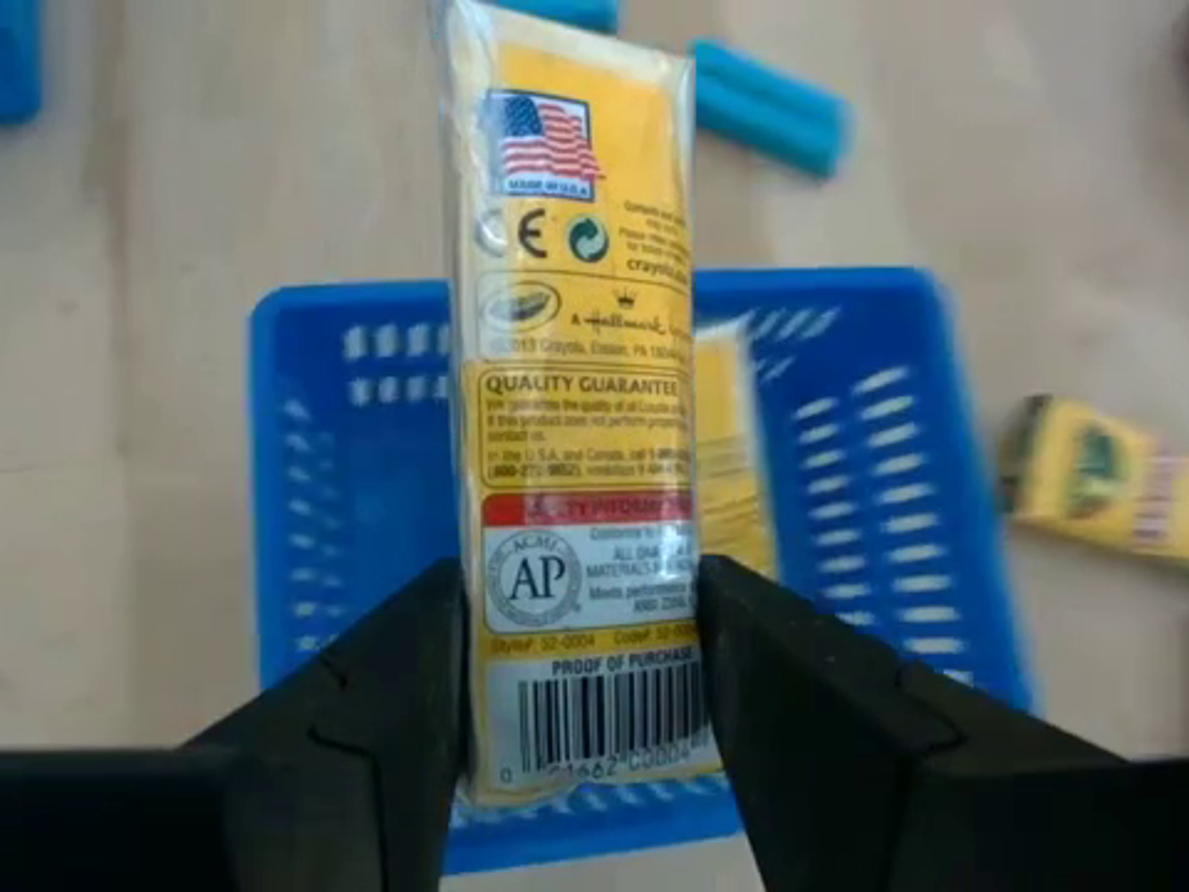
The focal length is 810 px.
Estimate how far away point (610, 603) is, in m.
0.09
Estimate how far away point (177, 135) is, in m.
0.23
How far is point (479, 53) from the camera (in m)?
0.10
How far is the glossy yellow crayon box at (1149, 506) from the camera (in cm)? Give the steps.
Physical size ≈ 3.0 cm
Endpoints: (1137, 550), (1166, 447)
Size in pixels = √((1166 - 1137)² + (550 - 447)²) = 107 px
Depth = focal length × physical size / size in pixels = 810 × 3.0 / 107 = 22.7 cm
